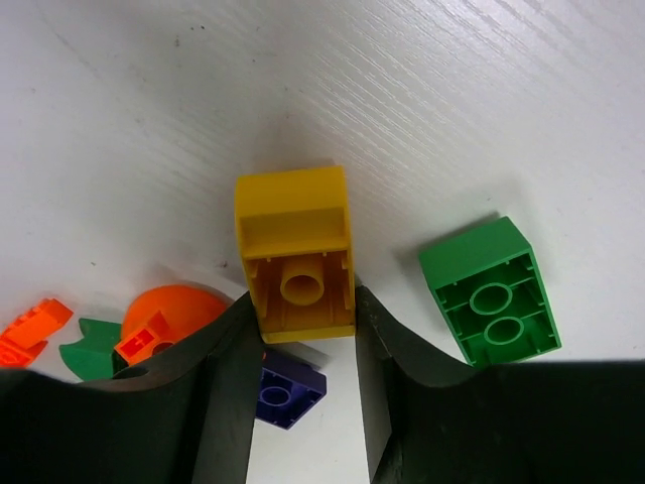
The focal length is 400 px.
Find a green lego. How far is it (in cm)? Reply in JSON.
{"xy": [482, 272], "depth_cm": 12.4}
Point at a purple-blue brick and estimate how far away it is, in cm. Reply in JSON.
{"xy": [292, 387], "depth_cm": 16.6}
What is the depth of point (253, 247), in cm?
11.2
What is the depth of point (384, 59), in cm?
10.6
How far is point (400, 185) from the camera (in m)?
0.126
